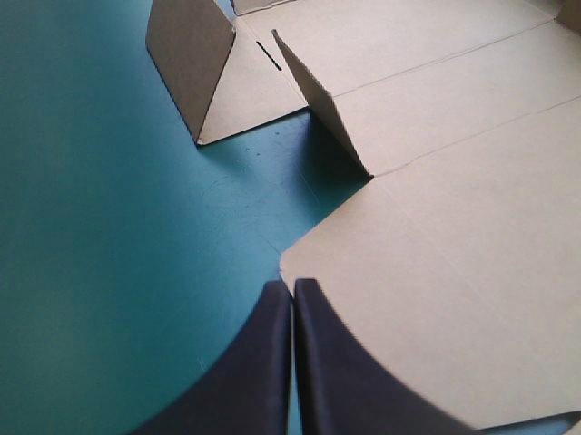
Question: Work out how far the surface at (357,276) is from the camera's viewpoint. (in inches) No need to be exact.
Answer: Maybe 11in.

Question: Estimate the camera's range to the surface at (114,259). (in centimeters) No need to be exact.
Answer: Approximately 30cm.

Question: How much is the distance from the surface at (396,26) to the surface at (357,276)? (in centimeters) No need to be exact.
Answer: I'd say 30cm.

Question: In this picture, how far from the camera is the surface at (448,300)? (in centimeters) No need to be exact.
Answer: The depth is 26cm.

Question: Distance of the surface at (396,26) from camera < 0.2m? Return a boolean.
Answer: false

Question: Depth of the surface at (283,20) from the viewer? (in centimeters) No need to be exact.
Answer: That's 49cm.

